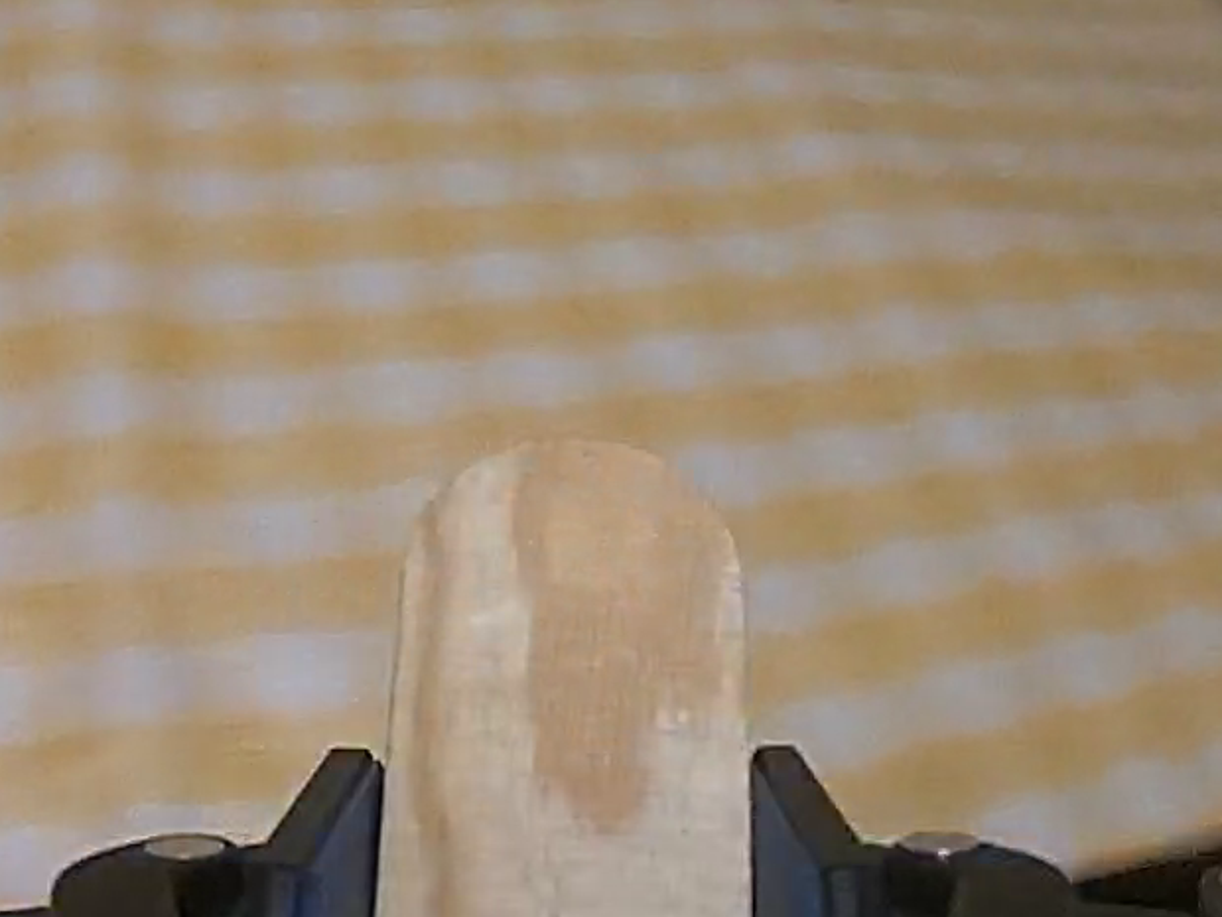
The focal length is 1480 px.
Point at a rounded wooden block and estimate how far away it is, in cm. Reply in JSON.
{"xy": [562, 817], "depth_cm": 13.7}
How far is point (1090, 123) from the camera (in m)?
0.53
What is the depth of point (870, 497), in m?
0.39
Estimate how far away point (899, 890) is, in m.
0.11
